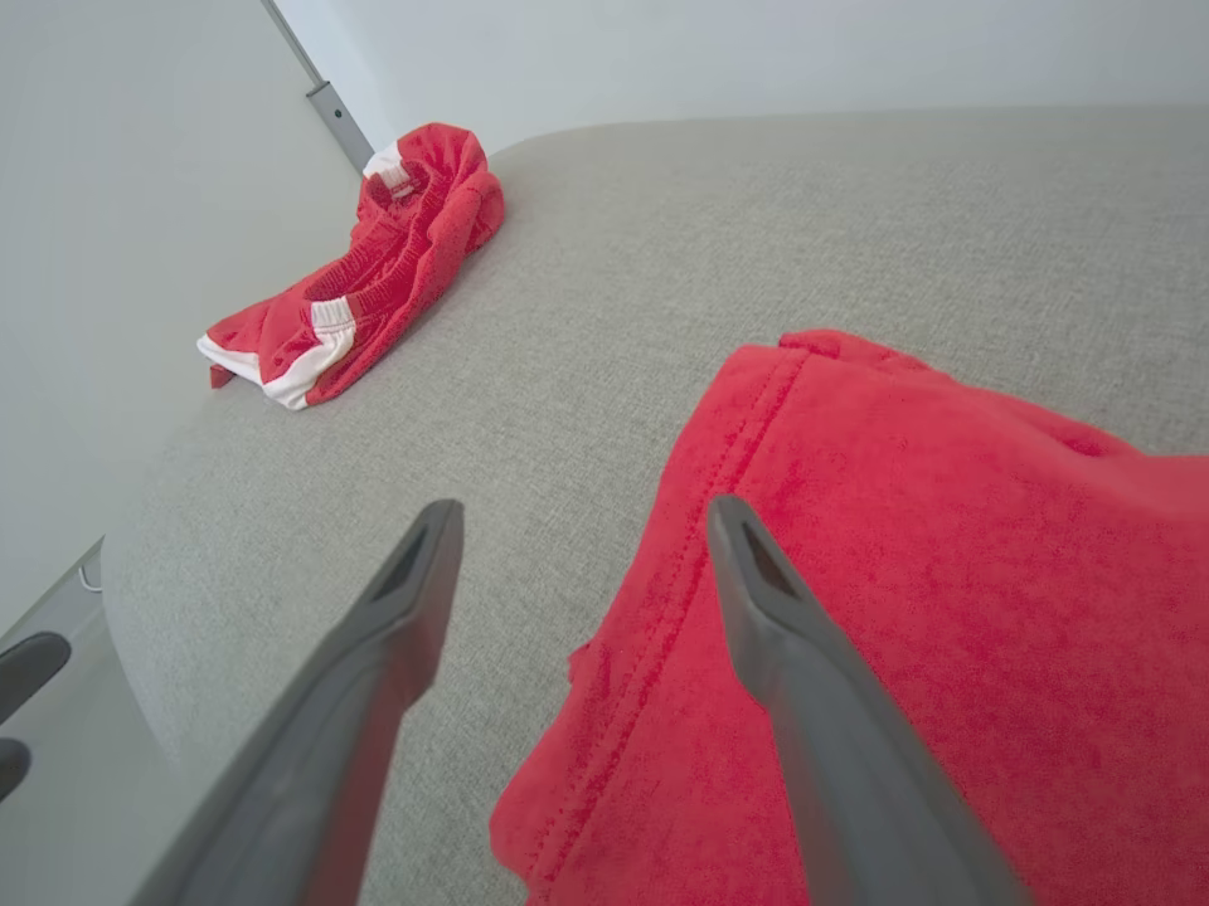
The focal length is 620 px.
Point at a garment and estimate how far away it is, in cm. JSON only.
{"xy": [305, 341], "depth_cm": 31.2}
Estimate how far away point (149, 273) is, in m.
0.87
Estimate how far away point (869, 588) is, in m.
0.11
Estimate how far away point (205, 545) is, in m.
0.30
